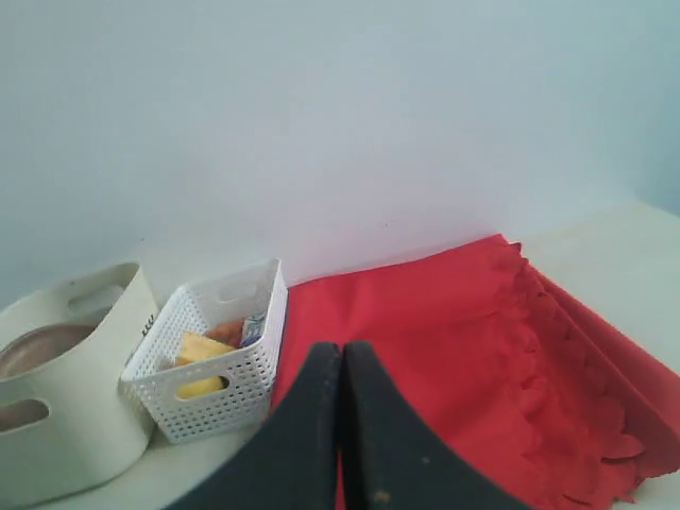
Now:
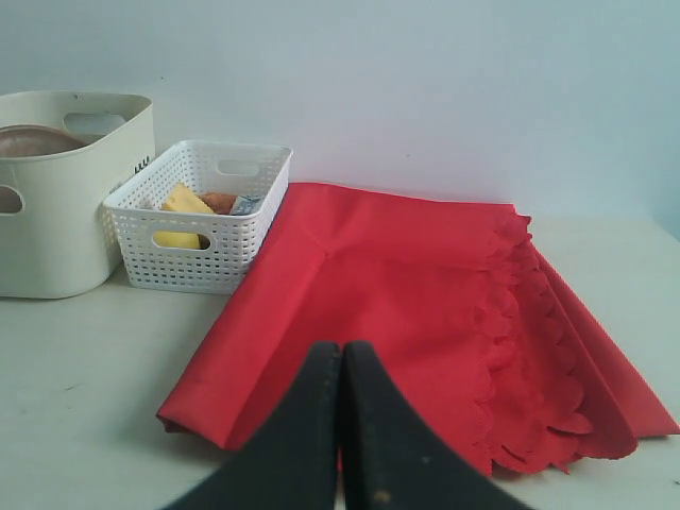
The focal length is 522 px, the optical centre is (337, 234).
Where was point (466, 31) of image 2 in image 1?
[396, 102]
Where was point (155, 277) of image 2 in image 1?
[190, 429]
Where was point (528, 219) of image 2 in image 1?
[518, 245]
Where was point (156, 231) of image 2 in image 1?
[177, 387]
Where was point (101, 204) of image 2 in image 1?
[120, 380]
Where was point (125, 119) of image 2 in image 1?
[122, 287]
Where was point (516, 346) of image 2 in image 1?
[547, 382]
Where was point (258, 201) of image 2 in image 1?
[263, 320]
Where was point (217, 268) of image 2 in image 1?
[243, 401]
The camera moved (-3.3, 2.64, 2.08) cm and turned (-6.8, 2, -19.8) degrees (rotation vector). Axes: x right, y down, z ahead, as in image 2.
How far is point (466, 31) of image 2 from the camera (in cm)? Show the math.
Same point in image 1: (396, 102)
Lens distortion: small
With the camera's turn undone = (396, 102) rotated by (6.8, -2, 19.8) degrees = (433, 62)
Disparity in x = 433 - 466 = -33 px
Pixels from centre = 433 - 337 = 96 px
Depth = (focal length · move right - pixels from centre · move ahead) / disparity = (522 · (-3.3) - 96 · 2.08) / (-33) = (-1722.6 - 199.68) / (-33) = -1922.28 / (-33) = 58.3 cm
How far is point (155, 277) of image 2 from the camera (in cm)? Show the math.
Same point in image 1: (190, 429)
Lens distortion: small
With the camera's turn undone = (190, 429) rotated by (6.8, -2, 19.8) degrees = (129, 302)
Disparity in x = 129 - 155 = -26 px
Pixels from centre = 129 - 337 = -208 px
Depth = (focal length · move right - pixels from centre · move ahead) / disparity = (522 · (-3.3) - (-208) · 2.08) / (-26) = (-1722.6 - (-432.64)) / (-26) = -1289.96 / (-26) = 49.6 cm
